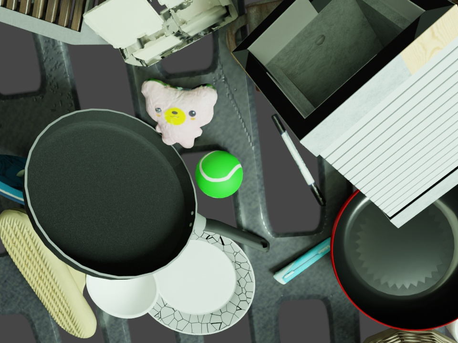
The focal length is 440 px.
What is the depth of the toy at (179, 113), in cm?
59.1
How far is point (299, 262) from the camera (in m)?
0.643
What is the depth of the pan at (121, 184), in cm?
58.1
